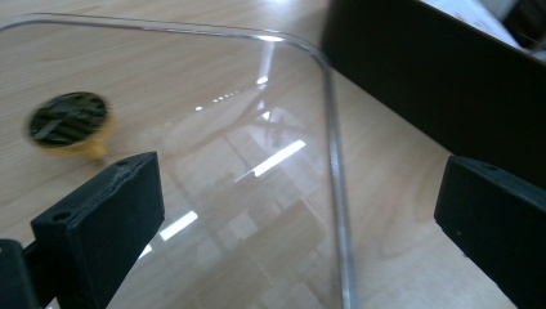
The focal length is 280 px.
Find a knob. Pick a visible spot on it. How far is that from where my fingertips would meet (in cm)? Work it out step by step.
Where the fingertips would meet: pixel (296, 173), depth ≈ 11.4 cm
Knob: pixel (68, 122), depth ≈ 11.7 cm
Forward = object depth - fingertip depth = 11.7 - 11.4 = 0.3 cm
Right of the fingertips ≈ -9.6 cm
Down from the fingertips ≈ -2.1 cm
Straight-line distance = sqrt(forward^2 + right^2 + down^2) = sqrt(0.3^2 + (-9.6)^2 + (-2.1)^2) = 9.8 cm
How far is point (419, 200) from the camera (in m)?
0.145
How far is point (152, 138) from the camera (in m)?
0.156
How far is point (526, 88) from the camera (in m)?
0.121
